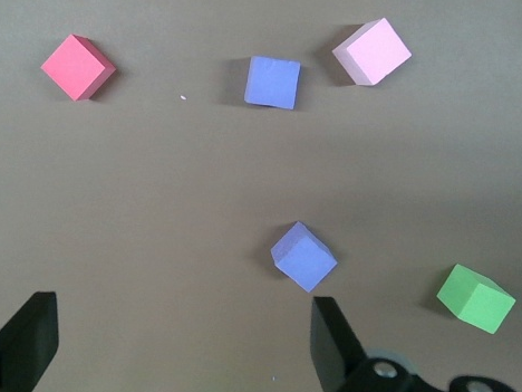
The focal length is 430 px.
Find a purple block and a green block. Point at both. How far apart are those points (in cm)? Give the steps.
Purple block: pixel (303, 256), depth ≈ 57.5 cm
Green block: pixel (475, 299), depth ≈ 59.0 cm
Difference across the image ≈ 25.0 cm
Depth difference = 59.0 − 57.5 = 1.5 cm
Distance = √(difference across the image² + depth difference²) = √(25.0² + 1.5²) = 25.0 cm
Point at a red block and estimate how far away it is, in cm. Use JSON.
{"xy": [78, 68], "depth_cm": 54.7}
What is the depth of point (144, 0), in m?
0.588
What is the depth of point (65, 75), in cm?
54.9
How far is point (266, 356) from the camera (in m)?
0.675
